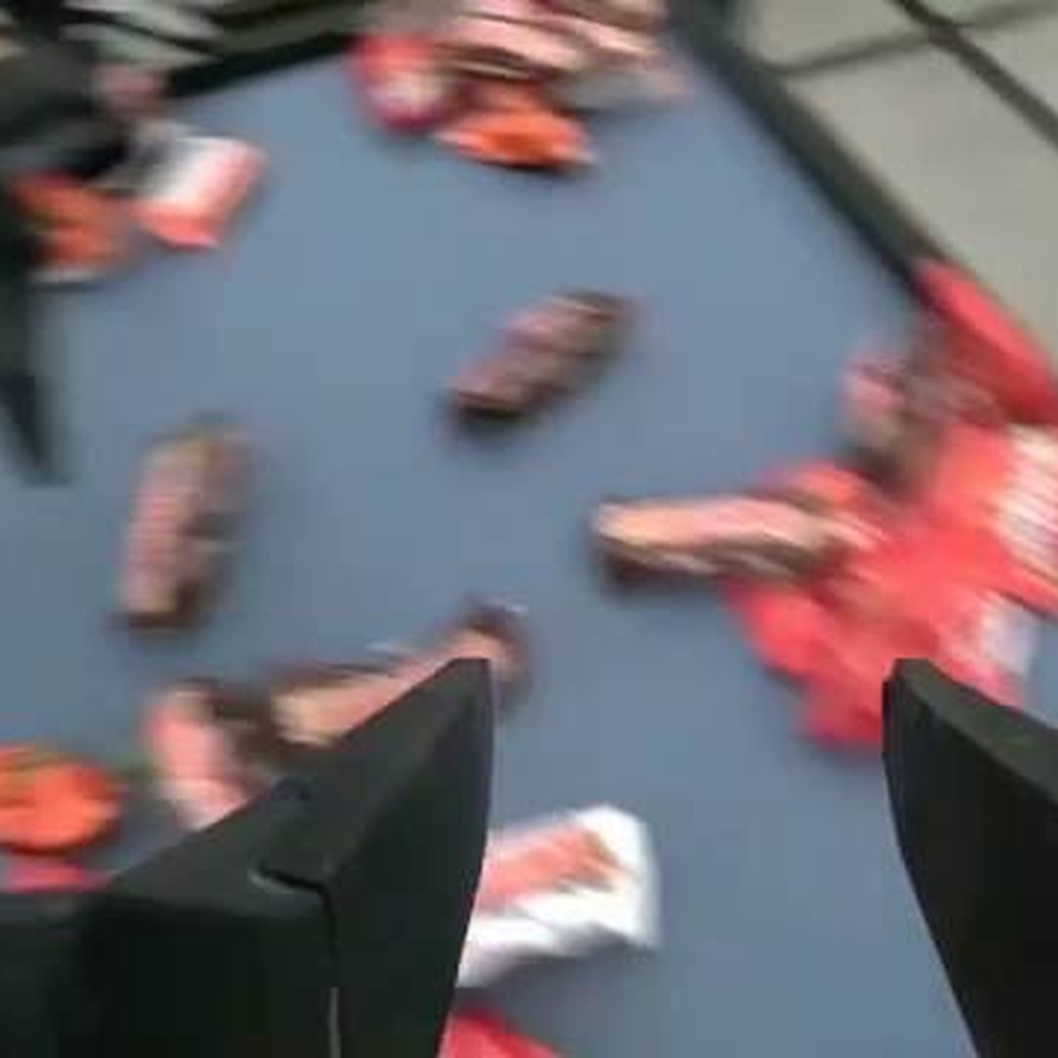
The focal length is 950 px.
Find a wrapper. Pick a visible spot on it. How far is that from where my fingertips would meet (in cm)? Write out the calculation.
Where the fingertips would meet: pixel (698, 697), depth ≈ 10.9 cm
Wrapper: pixel (571, 871), depth ≈ 28.3 cm
Forward = object depth − fingertip depth = 28.3 − 10.9 = 17.4 cm
Right of the fingertips ≈ -2.1 cm
Down from the fingertips ≈ 8.2 cm
Distance = √(forward² + right² + down²) = √(17.4² + (-2.1)² + 8.2²) = 19.3 cm
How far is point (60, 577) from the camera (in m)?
0.391
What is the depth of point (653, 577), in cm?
37.1
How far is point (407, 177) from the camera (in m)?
0.525
